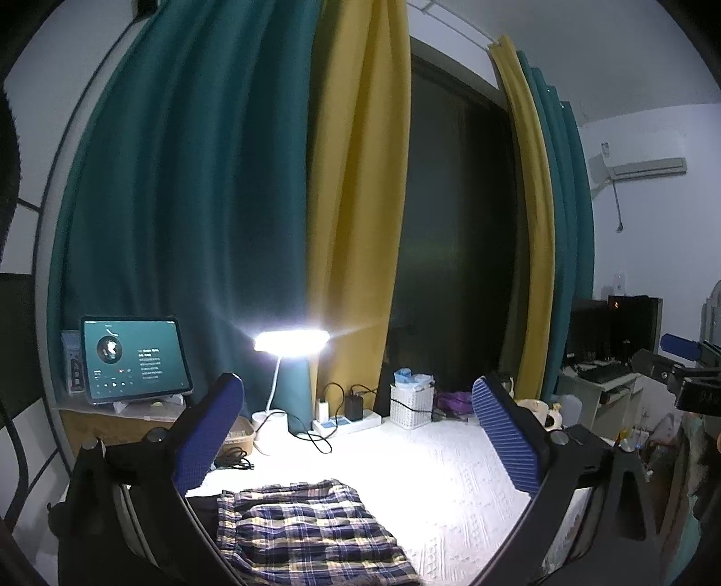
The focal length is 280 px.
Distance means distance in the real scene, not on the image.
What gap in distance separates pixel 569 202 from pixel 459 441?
3.842ft

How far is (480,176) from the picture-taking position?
91.6cm

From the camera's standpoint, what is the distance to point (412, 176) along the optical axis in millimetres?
778

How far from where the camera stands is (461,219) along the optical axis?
35.14 inches

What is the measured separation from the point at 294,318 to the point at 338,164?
1.157 feet

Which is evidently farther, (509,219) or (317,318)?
(509,219)

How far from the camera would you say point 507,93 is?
745 mm

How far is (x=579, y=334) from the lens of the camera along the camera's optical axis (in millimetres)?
1135

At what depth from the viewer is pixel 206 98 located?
1.497 ft

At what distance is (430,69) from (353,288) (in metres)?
0.776

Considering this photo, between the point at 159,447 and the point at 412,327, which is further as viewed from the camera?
the point at 412,327

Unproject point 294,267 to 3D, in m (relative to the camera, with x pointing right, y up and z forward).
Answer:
(-0.127, 0.064, 0.548)

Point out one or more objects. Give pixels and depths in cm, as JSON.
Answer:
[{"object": "lit desk lamp", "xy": [290, 343], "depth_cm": 51.6}, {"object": "tablet", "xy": [136, 359], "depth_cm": 41.7}, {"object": "white tablecloth", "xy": [451, 486], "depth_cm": 41.5}, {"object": "white basket", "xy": [412, 403], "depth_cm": 69.1}, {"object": "power strip", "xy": [346, 420], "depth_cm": 70.6}]

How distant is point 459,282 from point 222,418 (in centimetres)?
92.9

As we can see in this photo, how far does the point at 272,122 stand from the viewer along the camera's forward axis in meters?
0.508

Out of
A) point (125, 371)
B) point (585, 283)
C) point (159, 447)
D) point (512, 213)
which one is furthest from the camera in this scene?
point (585, 283)

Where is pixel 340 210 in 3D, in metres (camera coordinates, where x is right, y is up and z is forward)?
(-0.043, 0.221, 0.660)

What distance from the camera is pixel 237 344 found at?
1.891ft
